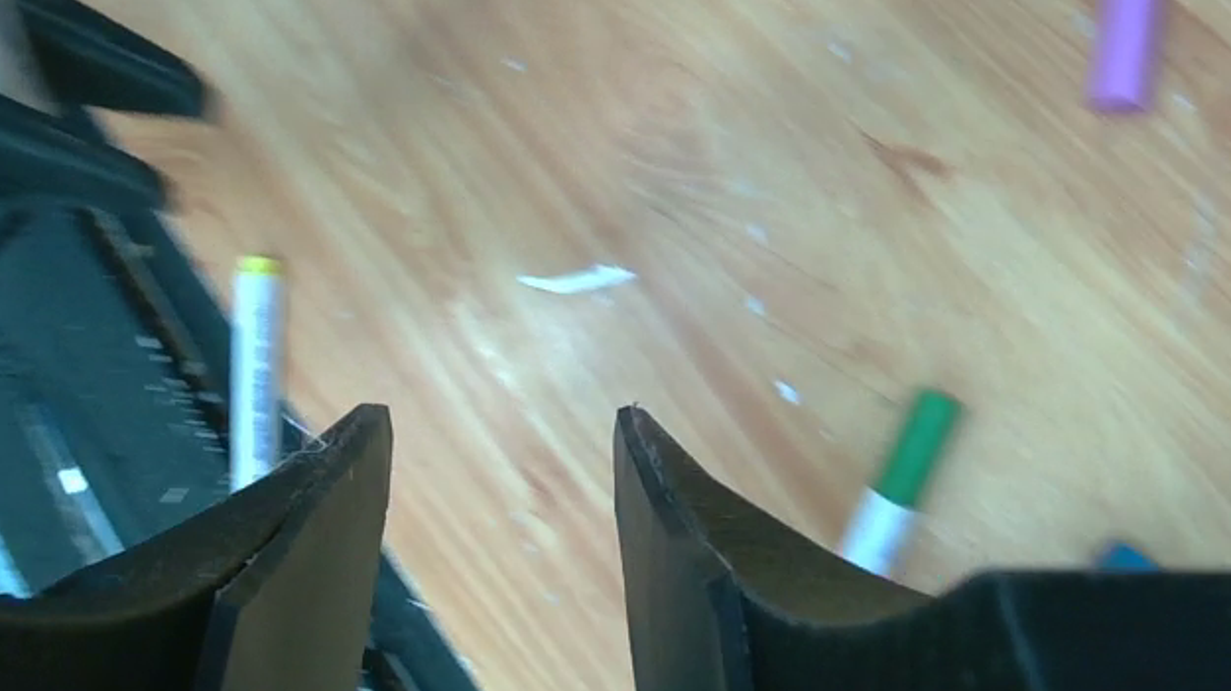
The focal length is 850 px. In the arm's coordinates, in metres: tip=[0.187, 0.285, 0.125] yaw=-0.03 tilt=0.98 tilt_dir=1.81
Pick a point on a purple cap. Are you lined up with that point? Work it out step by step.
Purple cap: at (1125, 28)
Spot straight below the gripper: (657, 404)
Error right in the picture ≈ 0.118 m
Error up in the picture ≈ 0.093 m
Picture right, in the arm's axes = (cos(yaw), sin(yaw)) = (cos(-0.03), sin(-0.03)) = (1.000, -0.030)
Picture up, in the arm's axes = (-sin(yaw), cos(yaw)) = (0.030, 1.000)
Move = error right × picture right + error up × picture up = 0.118 × (1.000, -0.030) + 0.093 × (0.030, 1.000) = (0.121, 0.089) m
Goal = tip + move = (0.187, 0.285) + (0.121, 0.089) = (0.308, 0.374) m
Length of the move = √(0.121² + 0.089²) = 0.150 m
Lined up (within 0.02 m)? 0.150 ≥ 0.02, so no
